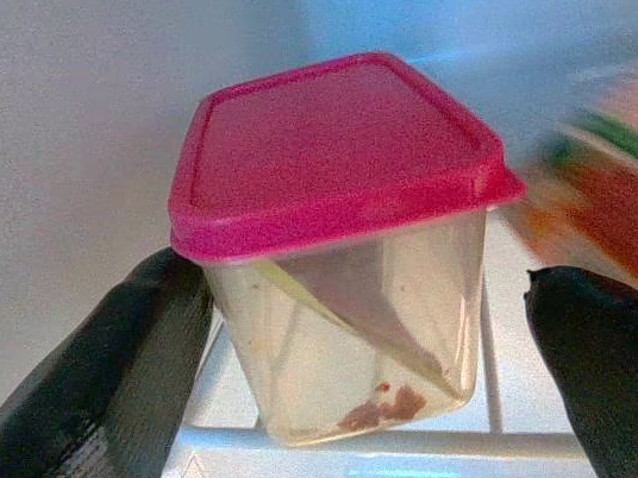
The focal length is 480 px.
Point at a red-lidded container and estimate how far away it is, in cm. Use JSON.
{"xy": [335, 184], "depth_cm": 7.8}
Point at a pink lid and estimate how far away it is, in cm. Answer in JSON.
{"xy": [349, 146], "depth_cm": 9.4}
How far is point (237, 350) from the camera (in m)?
0.096
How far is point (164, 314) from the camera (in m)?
0.074
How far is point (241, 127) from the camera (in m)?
0.114
